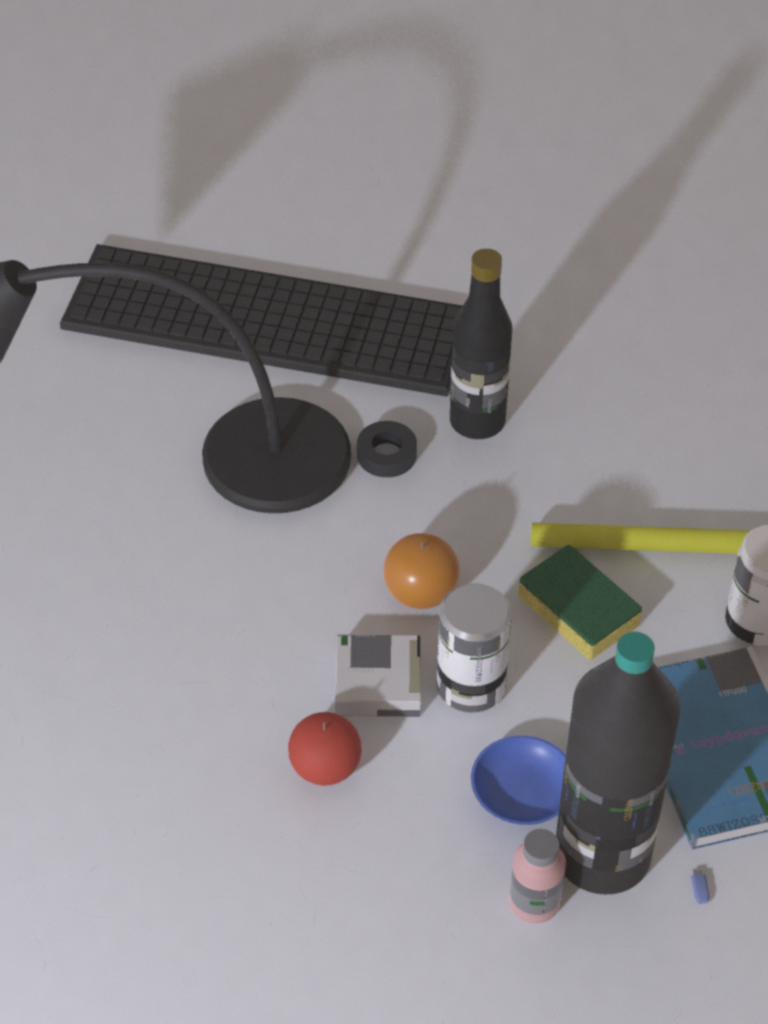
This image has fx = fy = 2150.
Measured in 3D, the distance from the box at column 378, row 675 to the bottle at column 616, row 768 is 0.34 m.
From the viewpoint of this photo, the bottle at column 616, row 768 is 1.76 m away.
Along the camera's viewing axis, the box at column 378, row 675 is 2.03 m out.
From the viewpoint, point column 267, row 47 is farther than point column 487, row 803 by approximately 0.72 m.
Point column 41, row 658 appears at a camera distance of 2.08 m.
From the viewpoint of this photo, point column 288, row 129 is 2.58 m away.
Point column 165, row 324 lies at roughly 2.34 m from the camera.
